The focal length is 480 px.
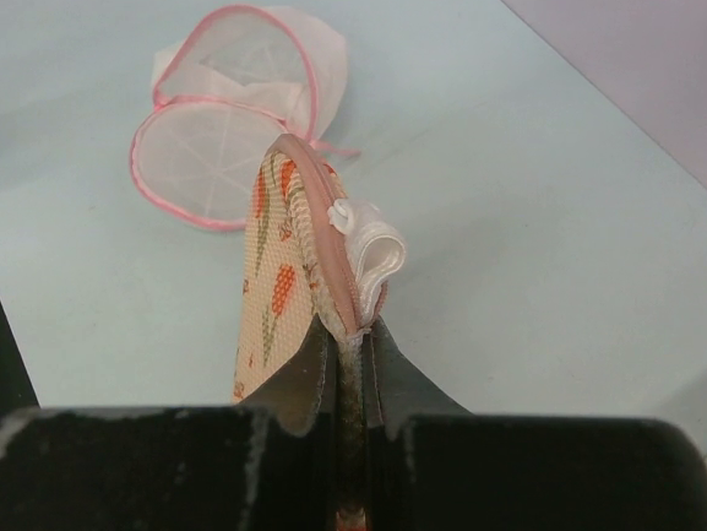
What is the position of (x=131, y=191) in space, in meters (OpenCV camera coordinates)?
(-0.216, -0.071, 0.465)

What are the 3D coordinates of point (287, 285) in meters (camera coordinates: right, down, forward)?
(-0.025, 0.007, 0.180)

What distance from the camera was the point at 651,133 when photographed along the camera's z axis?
0.587 meters

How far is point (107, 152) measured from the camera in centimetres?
48.4

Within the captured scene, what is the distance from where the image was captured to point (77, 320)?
1.315ft

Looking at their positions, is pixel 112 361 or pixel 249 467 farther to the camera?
pixel 112 361

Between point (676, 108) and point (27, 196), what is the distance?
69.9 cm

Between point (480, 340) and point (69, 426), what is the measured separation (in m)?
0.427

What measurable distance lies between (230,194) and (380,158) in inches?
6.46

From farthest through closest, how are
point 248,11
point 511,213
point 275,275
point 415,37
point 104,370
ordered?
1. point 415,37
2. point 511,213
3. point 248,11
4. point 104,370
5. point 275,275

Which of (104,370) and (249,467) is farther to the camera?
(104,370)

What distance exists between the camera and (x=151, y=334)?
403 mm

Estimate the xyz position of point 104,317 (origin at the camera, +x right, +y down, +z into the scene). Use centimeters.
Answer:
(-21.1, 4.4, 40.5)

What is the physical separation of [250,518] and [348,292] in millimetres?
91

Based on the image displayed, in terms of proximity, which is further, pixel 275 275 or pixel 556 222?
pixel 556 222

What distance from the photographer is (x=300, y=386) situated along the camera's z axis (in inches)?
3.46

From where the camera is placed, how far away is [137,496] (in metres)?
0.031

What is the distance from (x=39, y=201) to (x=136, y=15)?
28.2 cm

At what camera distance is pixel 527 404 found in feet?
1.348

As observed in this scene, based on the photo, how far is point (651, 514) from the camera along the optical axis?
30 millimetres

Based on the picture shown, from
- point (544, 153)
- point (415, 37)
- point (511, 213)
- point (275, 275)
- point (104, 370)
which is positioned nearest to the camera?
point (275, 275)

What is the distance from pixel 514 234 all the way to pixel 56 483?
502 millimetres

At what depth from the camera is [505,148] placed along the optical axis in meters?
0.550
